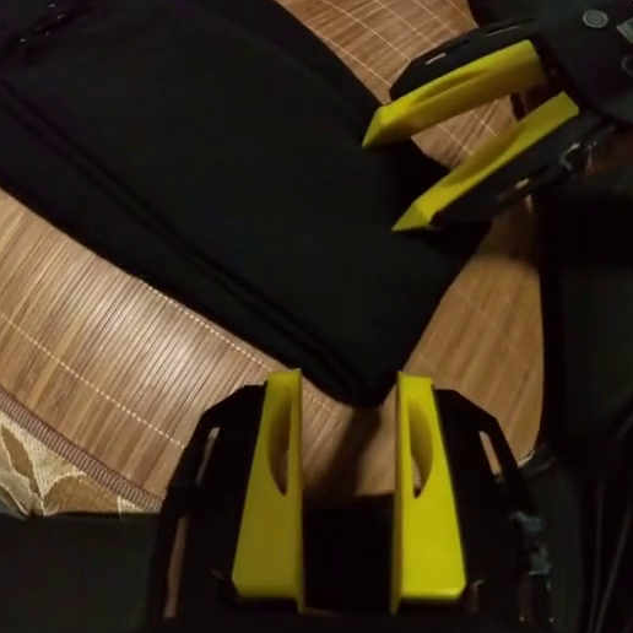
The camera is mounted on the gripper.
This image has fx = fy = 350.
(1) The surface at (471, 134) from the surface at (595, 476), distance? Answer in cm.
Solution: 39.9
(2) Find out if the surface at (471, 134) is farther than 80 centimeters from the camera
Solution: no
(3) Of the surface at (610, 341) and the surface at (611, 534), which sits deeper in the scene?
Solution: surface at (610, 341)
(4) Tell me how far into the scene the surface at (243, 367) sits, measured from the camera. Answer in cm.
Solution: 25.0
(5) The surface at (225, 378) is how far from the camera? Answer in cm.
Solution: 24.5
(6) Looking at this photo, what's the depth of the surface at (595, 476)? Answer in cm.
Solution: 23.3
